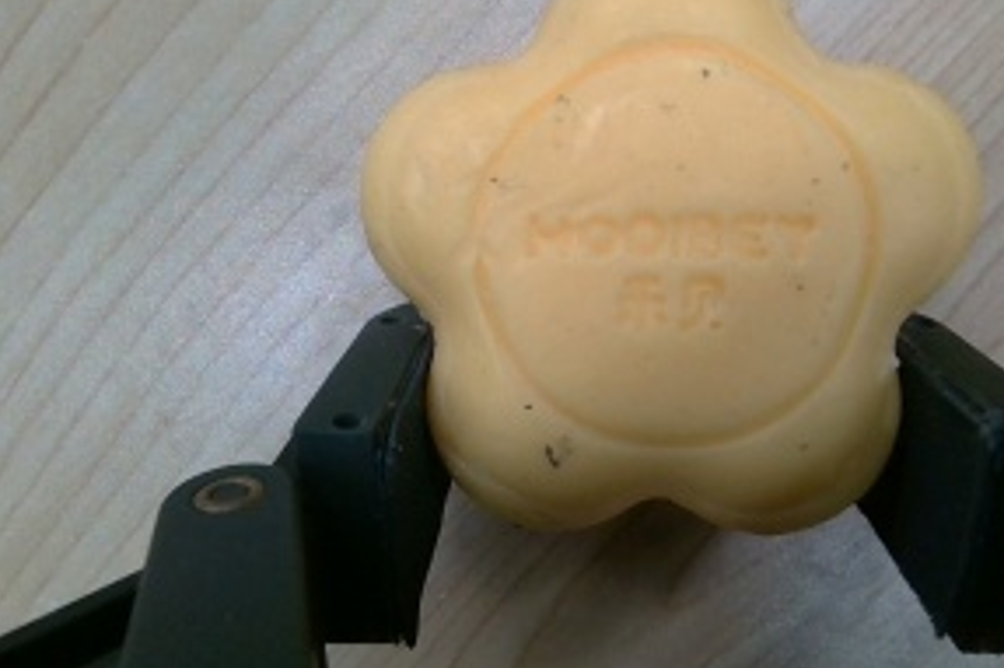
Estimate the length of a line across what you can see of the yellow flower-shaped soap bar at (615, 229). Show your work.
Actual span ≈ 5.2 cm
Opposite edges: (425, 87), (890, 435)
Apparent span = √((890 - 425)² + (435 - 87)²) = 581 px
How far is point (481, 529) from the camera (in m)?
0.110
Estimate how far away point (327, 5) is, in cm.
10.4
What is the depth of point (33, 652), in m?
0.061
